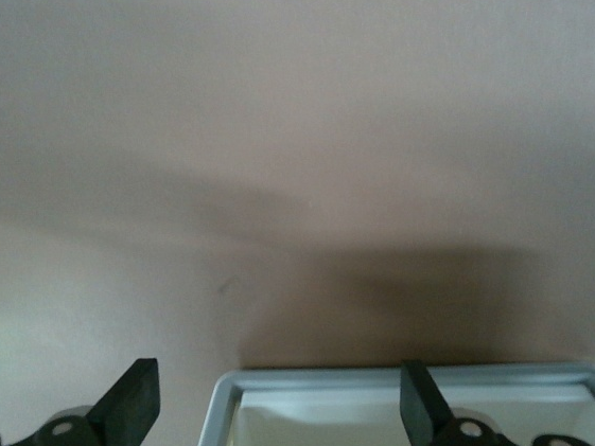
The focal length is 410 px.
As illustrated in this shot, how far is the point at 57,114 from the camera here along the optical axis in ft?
0.777

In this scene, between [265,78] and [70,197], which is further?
[70,197]

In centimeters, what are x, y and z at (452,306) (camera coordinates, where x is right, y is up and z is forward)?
(10.7, -5.8, 28.0)

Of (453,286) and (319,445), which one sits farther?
(319,445)

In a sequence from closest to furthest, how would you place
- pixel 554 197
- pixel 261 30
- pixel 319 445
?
pixel 261 30 → pixel 554 197 → pixel 319 445

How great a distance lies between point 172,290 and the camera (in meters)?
0.291

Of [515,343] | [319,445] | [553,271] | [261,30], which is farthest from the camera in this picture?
[319,445]

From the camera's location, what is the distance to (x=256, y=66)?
217 mm

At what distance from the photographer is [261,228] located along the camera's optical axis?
0.859 feet

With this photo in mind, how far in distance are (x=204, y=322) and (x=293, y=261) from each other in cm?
8.7

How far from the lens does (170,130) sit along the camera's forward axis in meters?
0.236

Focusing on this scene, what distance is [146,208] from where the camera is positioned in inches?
10.27

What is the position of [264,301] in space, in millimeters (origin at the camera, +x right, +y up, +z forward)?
(-23, -55, 289)

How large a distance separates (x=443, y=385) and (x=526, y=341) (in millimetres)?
67

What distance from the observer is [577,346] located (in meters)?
0.289

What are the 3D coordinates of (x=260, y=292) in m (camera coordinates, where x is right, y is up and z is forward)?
(-0.026, -0.049, 0.286)

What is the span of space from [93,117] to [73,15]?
2.04 inches

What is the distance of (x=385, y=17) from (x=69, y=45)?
16.5 centimetres

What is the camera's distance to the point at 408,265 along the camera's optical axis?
26.7 cm

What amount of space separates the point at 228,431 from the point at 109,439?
186mm

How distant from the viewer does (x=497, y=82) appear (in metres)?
0.211

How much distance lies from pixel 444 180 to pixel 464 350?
13.7cm
